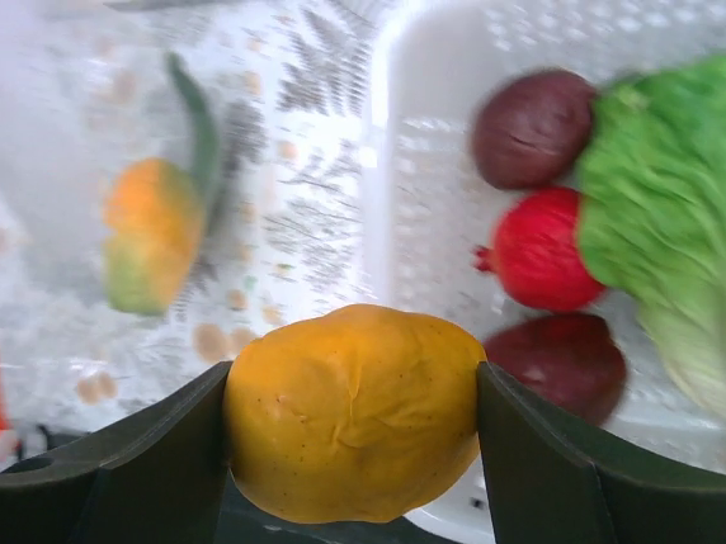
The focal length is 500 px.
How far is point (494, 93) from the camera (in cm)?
25.2
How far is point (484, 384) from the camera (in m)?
0.133
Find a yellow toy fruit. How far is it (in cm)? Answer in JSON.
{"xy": [352, 402], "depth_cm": 11.2}
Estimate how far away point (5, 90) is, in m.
0.507
